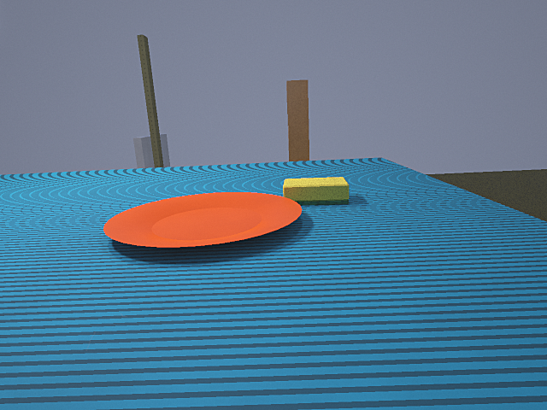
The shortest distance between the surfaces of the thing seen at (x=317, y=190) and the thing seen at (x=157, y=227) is 0.5 cm.
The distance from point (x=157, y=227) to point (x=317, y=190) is 21.8 cm.
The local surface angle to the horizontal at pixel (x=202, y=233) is 0°.
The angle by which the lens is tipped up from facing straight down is 76°.
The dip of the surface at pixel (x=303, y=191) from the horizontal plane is 89°.
